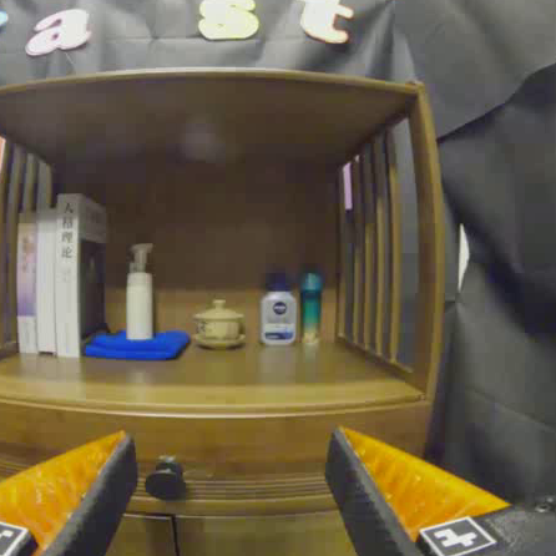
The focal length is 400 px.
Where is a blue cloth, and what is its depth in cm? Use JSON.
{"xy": [135, 345], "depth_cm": 56.1}
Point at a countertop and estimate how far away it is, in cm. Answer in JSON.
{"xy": [188, 385], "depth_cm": 44.2}
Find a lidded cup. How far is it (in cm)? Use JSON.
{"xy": [218, 323], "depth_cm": 63.9}
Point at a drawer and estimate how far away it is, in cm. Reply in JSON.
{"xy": [200, 460], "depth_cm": 35.4}
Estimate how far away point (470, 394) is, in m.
0.88
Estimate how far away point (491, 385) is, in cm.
80.8
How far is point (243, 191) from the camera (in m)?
0.71
